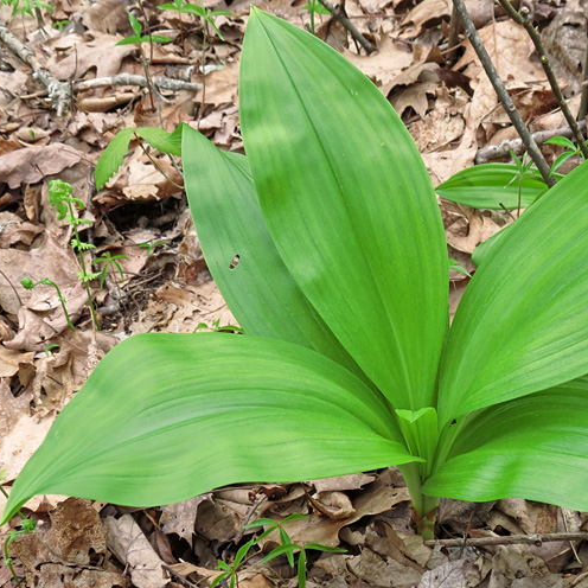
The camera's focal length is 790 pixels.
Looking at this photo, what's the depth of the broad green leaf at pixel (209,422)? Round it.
Approx. 35 cm
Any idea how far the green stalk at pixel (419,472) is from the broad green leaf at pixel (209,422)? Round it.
Approx. 14 cm
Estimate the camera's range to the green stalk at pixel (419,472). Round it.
Approx. 44 cm
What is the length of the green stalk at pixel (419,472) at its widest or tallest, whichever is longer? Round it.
Approx. 7 cm
